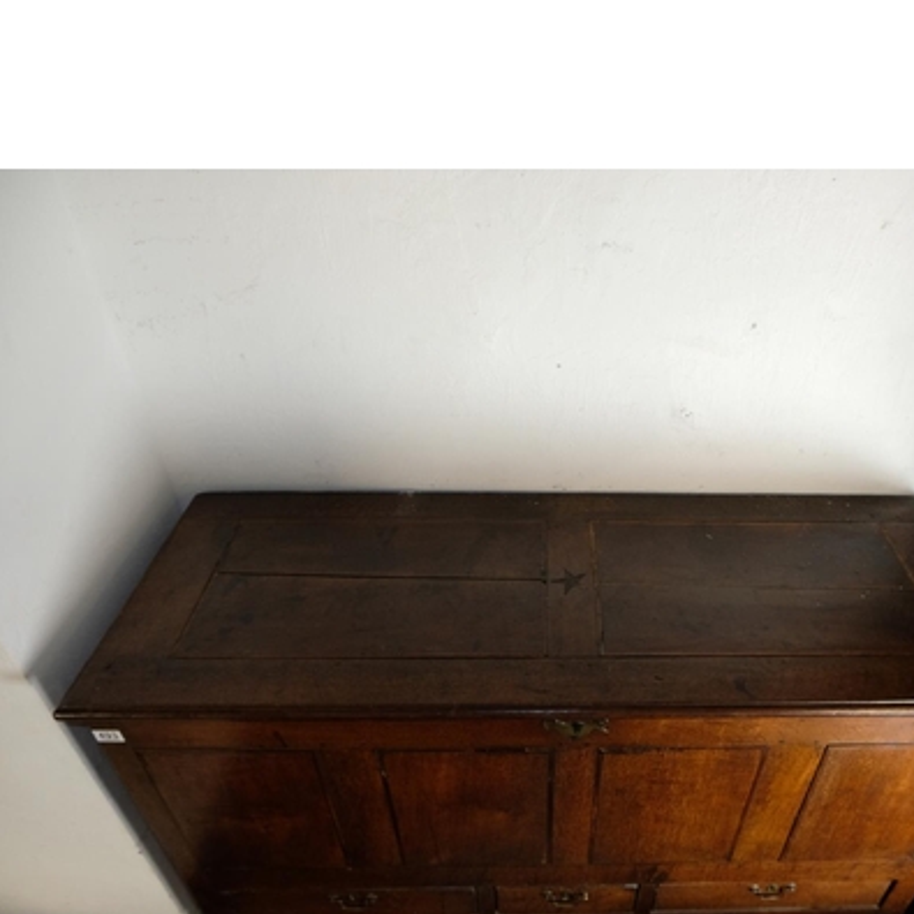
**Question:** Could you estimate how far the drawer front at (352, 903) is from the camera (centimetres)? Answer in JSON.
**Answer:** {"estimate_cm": 145.7}

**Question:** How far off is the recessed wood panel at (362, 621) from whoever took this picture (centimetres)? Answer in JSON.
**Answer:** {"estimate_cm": 124.8}

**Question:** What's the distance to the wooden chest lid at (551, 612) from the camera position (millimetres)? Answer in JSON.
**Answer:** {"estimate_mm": 1267}

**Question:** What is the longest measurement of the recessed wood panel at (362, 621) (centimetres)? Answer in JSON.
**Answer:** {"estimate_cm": 52.6}

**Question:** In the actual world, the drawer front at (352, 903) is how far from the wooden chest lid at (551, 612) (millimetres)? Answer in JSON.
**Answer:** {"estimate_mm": 656}

